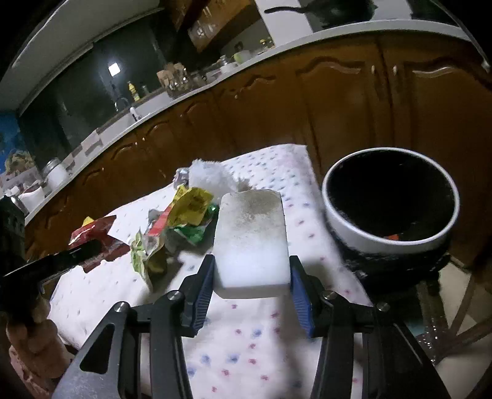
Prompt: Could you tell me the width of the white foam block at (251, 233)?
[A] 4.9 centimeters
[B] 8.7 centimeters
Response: A

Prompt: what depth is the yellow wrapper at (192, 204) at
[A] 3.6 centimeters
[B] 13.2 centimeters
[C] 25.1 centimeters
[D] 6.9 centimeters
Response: C

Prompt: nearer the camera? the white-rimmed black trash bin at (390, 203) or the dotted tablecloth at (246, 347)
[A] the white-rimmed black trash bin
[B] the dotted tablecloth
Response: B

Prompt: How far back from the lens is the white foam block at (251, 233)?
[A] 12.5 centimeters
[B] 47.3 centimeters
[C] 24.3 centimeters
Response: A

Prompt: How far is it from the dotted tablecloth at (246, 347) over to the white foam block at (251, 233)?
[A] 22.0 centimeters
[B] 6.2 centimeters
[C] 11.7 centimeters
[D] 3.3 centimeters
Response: C

